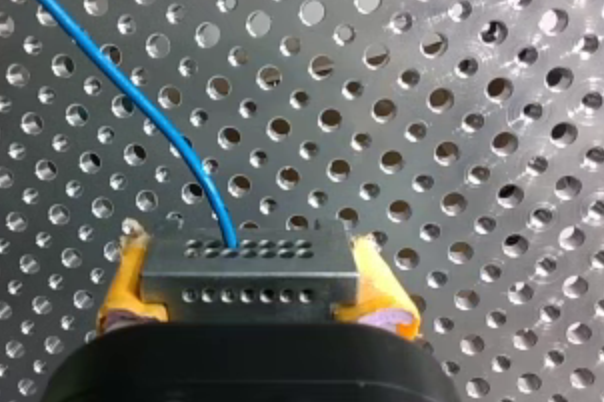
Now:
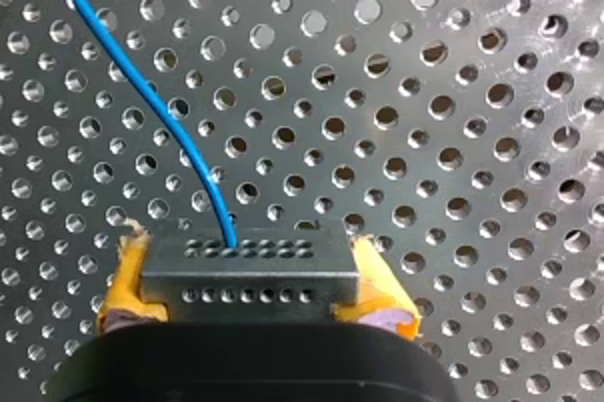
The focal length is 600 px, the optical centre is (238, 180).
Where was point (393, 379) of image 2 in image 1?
on the gripper
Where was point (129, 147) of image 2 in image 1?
[73, 144]
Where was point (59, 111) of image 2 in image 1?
[0, 105]
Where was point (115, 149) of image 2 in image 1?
[58, 145]
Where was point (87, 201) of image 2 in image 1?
[28, 198]
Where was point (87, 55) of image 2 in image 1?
[29, 48]
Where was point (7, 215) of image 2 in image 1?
out of view
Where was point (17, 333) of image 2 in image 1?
out of view
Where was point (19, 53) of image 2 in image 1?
out of view
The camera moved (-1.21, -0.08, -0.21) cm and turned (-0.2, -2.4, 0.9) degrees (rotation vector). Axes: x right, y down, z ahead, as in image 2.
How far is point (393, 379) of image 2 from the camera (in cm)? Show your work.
In image 1: it moves with the camera, so can't triangulate
Estimated depth: about 8.4 cm
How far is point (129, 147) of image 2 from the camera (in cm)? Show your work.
In image 1: (73, 144)
Lens distortion: small
Corrected for the turn = (73, 144) rotated by (0.2, 2.4, -0.9) degrees = (99, 145)
Shift in x = 99 - 129 = -30 px
Pixels from centre = 99 - 238 = -139 px
Depth = (focal length * move right - pixels from centre * move ahead) / shift = (600 * (-1.21) - (-139) * (-0.21)) / (-30) = (-726 - 29.19) / (-30) = -755.19 / (-30) = 25.2 cm
